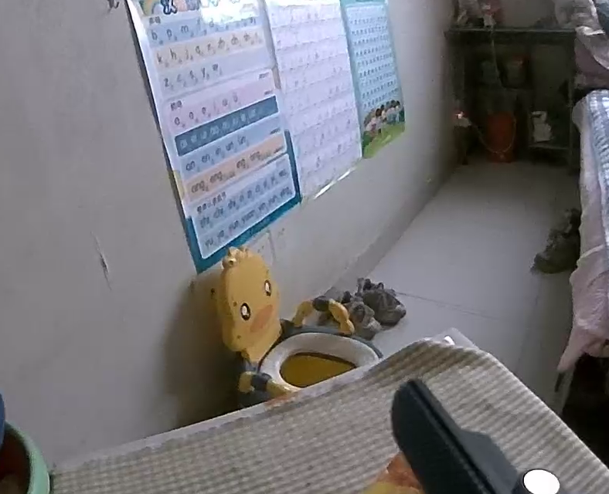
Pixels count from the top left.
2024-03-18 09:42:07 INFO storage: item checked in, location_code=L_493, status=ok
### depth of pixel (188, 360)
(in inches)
38.1 in

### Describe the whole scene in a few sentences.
This is a room with a pale tiled floor and learning posters on a plain wall. A yellow cartoon-animal potty seat and some shoes sit on the floor, with a checked cloth in the foreground. A bed with pinkish bedding is at the right, and a dark shelf stands at the back.

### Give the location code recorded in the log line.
L_493

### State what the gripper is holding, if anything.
Nothing that can be seen

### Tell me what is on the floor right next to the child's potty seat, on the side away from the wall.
A pair of dark shoes is on the floor next to the potty seat.

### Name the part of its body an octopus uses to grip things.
An octopus grips things with the suckers on its arms.

